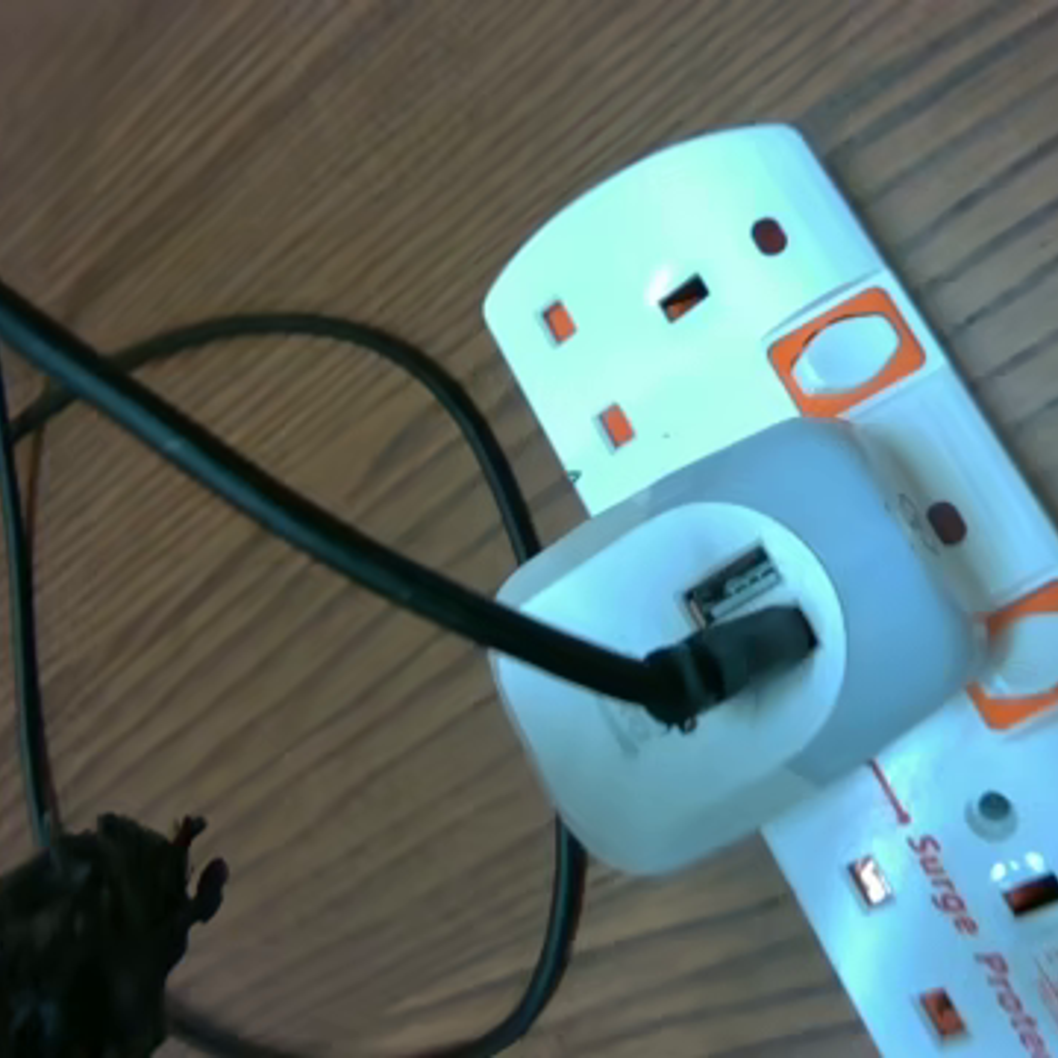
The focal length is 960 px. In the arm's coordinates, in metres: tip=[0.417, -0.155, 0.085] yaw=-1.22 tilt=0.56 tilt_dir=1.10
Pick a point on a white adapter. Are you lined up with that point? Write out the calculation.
White adapter: pixel (756, 771)
Spot straight below the gripper: (750, 783)
Gap right in the image ≈ 0.002 m
Gap up in the image ≈ 0.002 m
Image right, in the arm's axes = (cos(yaw), sin(yaw)) = (cos(-1.22), sin(-1.22)) = (0.344, -0.939)
Image up, in the arm's axes = (-sin(yaw), cos(yaw)) = (0.939, 0.344)
Move = gap right × image right + gap up × image up = 0.002 × (0.344, -0.939) + 0.002 × (0.939, 0.344) = (0.003, -0.001) m
New position = tip + move = (0.417, -0.155) + (0.003, -0.001) = (0.420, -0.156) m
Length of the move = √(0.003² + (-0.001)²) = 0.003 m
Lined up (within 0.02 m)? 0.003 < 0.02, so yes
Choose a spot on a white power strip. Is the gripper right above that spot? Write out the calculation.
White power strip: pixel (721, 218)
Spot straight below the gripper: (750, 783)
Gap right in the image ≈ -0.016 m
Gap up in the image ≈ 0.084 m
Image right, in the arm's axes = (cos(yaw), sin(yaw)) = (cos(-1.22), sin(-1.22)) = (0.344, -0.939)
Image up, in the arm's axes = (-sin(yaw), cos(yaw)) = (0.939, 0.344)
Move = gap right × image right + gap up × image up = -0.016 × (0.344, -0.939) + 0.084 × (0.939, 0.344) = (0.073, 0.044) m
New position = tip + move = (0.417, -0.155) + (0.073, 0.044) = (0.490, -0.111) m
Length of the move = √(0.073² + 0.044²) = 0.085 m
Lined up (within 0.02 m)? 0.085 ≥ 0.02, so no
